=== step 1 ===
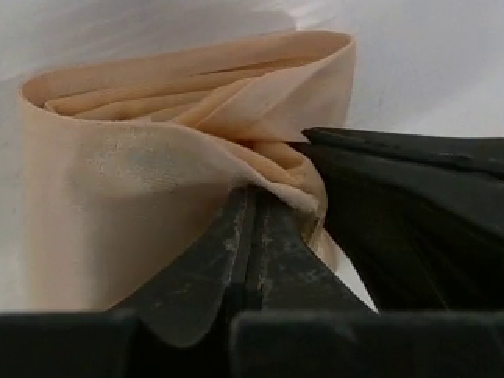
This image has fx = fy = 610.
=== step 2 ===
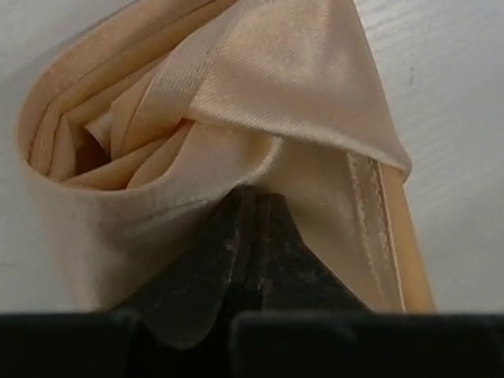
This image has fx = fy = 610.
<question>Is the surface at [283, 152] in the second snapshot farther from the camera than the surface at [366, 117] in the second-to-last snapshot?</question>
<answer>No.</answer>
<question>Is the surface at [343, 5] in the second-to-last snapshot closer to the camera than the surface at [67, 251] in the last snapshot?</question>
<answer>No.</answer>
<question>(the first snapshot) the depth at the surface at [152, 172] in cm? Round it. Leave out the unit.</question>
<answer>14</answer>
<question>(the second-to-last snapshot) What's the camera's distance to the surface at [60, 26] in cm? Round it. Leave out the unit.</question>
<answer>15</answer>
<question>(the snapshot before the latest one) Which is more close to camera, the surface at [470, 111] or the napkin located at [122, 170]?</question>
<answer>napkin located at [122, 170]</answer>
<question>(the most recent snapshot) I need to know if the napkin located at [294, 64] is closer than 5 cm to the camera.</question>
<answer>No.</answer>
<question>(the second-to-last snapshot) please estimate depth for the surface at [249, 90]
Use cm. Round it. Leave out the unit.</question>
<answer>14</answer>
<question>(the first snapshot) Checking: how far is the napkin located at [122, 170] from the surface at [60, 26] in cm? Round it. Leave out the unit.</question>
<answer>4</answer>
